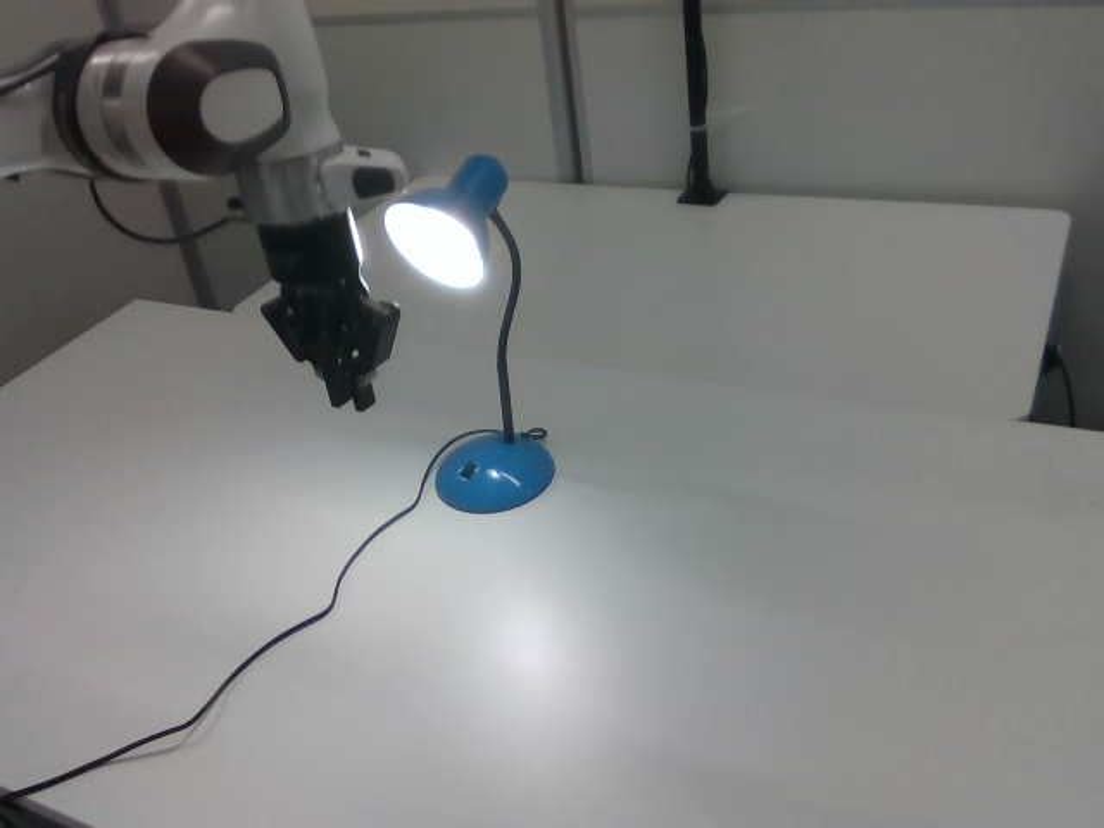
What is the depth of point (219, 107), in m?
0.696
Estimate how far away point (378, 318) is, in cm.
84.3
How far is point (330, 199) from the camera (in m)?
0.805
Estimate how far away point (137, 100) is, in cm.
68.0
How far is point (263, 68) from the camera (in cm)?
72.0
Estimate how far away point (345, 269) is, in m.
0.841
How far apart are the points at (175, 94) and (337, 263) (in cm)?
19.3
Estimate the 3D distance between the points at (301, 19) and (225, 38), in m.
0.071
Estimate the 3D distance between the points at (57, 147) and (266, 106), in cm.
15.2
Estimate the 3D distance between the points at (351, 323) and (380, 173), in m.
0.128
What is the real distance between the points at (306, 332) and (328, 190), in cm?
13.7
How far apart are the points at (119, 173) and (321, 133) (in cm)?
14.7
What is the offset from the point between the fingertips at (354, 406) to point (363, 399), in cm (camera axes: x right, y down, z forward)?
1.1, -0.6, -2.0
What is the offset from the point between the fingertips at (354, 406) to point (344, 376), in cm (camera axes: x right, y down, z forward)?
-0.9, -2.6, 0.0
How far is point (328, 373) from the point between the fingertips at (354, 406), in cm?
3.8
